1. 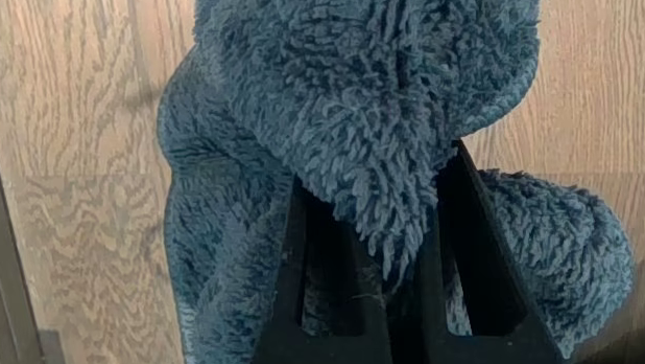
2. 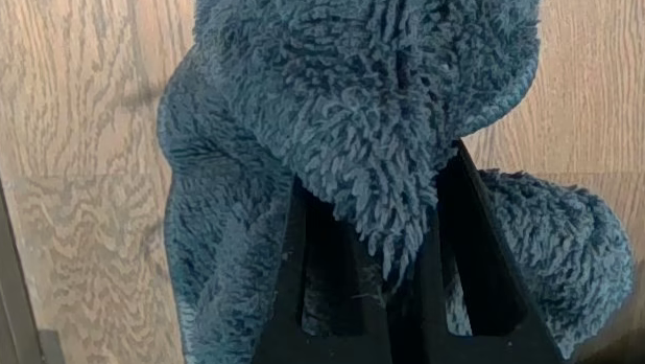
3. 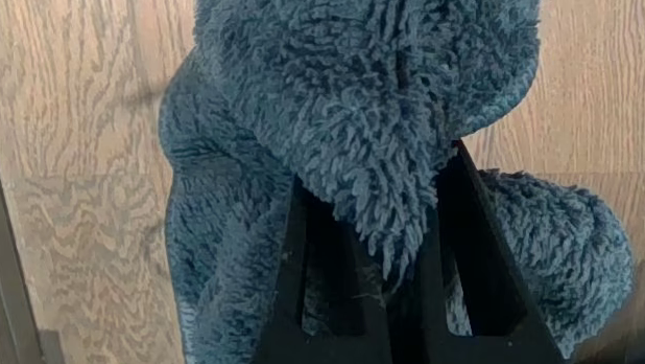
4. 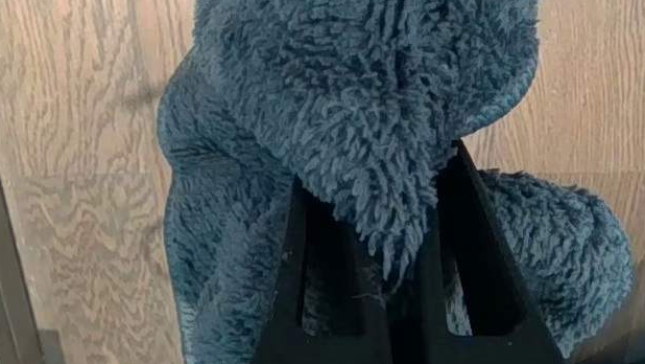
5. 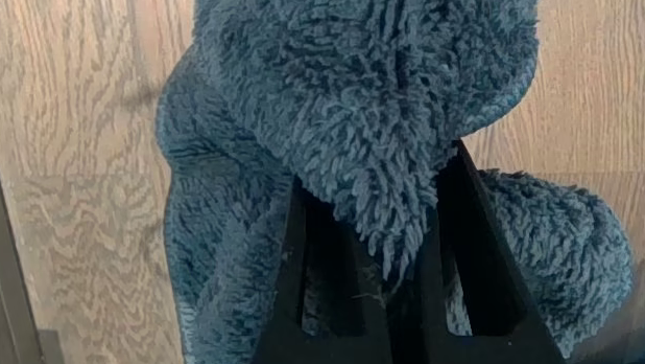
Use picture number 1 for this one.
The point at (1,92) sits 51.1 cm from the camera.
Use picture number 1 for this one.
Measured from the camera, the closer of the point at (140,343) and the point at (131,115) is the point at (131,115).
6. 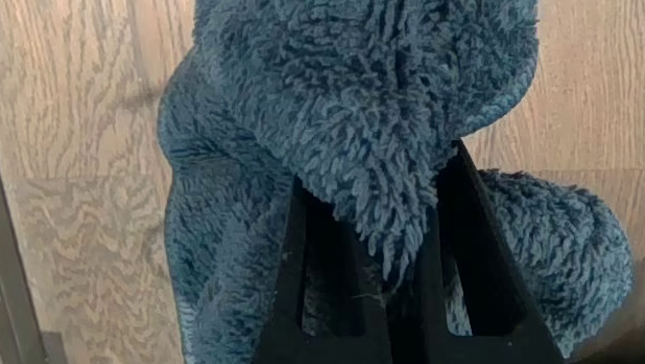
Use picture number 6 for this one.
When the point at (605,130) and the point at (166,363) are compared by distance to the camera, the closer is the point at (605,130).
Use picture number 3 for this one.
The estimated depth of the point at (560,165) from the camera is 52.6 cm.
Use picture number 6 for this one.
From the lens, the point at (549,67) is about 49.1 cm away.
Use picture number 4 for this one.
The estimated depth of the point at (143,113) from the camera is 51.4 cm.
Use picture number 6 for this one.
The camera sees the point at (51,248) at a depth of 57.5 cm.
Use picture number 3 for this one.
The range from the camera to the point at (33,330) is 61.0 cm.
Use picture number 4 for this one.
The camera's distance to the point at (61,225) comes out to 56.4 cm.
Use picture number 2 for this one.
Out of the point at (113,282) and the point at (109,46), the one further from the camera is the point at (113,282).
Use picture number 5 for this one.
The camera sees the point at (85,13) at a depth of 47.9 cm.
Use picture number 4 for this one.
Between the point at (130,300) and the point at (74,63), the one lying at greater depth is the point at (130,300).
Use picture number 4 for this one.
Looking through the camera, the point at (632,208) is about 54.1 cm away.
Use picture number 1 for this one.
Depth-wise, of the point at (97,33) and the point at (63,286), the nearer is the point at (97,33).
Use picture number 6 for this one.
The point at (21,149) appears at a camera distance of 53.2 cm.
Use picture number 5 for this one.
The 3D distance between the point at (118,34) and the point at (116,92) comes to 4.5 cm.
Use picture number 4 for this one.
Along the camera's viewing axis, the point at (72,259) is 57.9 cm out.
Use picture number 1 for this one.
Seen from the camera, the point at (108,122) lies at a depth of 51.9 cm.
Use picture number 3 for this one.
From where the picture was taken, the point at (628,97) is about 49.9 cm away.
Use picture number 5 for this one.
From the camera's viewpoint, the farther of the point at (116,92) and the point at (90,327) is the point at (90,327).
